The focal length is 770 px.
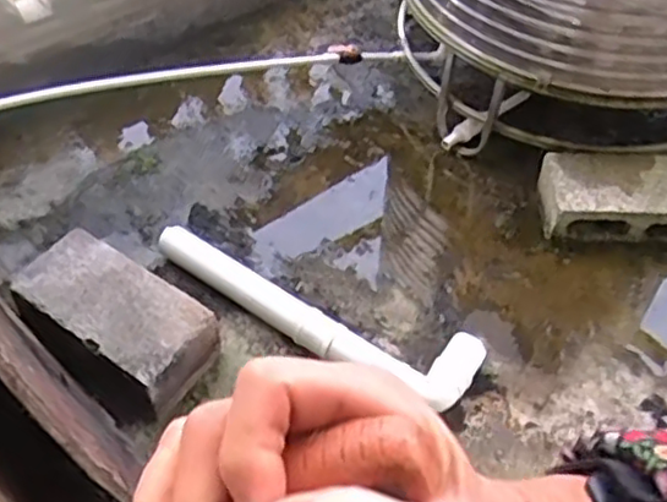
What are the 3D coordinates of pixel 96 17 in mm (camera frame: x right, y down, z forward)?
(-647, -636, 2065)

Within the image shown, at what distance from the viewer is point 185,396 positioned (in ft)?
5.118

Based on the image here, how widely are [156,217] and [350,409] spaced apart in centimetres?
166.9

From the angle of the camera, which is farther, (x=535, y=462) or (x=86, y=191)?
(x=86, y=191)

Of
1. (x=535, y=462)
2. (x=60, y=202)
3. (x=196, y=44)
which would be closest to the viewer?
(x=535, y=462)

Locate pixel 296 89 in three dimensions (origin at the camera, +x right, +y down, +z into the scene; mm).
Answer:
(-103, -453, 2149)

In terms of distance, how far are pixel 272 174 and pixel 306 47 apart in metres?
0.557

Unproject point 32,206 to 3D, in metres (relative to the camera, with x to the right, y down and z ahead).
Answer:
(-0.752, -0.112, 1.910)

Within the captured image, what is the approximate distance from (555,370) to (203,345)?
0.719m

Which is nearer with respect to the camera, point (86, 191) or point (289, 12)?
point (86, 191)

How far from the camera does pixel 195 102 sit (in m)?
2.107

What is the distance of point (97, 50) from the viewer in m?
2.050

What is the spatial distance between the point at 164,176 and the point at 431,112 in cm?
71.0

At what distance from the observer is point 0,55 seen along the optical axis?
6.527 ft

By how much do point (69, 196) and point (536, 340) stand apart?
1168 millimetres

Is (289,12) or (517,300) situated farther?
(289,12)

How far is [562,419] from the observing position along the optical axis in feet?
5.004

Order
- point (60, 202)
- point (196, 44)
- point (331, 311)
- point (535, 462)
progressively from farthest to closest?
point (196, 44) → point (60, 202) → point (331, 311) → point (535, 462)

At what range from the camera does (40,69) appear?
206.1 centimetres

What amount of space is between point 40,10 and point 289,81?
68.6 centimetres

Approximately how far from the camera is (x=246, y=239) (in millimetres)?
1821

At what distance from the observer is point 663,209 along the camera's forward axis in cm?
170.7

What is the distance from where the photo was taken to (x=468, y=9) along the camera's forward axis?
1.702 meters
